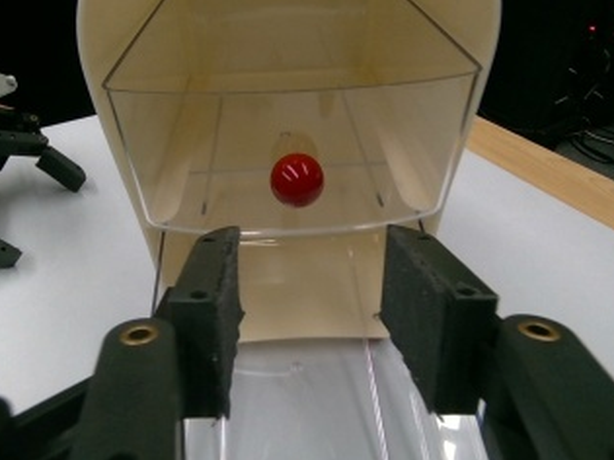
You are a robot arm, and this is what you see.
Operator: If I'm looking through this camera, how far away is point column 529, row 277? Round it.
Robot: 30 centimetres
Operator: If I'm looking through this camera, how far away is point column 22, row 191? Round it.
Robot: 36 centimetres
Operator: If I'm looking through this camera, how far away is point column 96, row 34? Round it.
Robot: 13 centimetres
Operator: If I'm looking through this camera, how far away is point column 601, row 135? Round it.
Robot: 183 centimetres
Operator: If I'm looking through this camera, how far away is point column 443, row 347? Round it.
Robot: 8 centimetres
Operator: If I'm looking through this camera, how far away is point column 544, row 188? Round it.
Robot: 41 centimetres
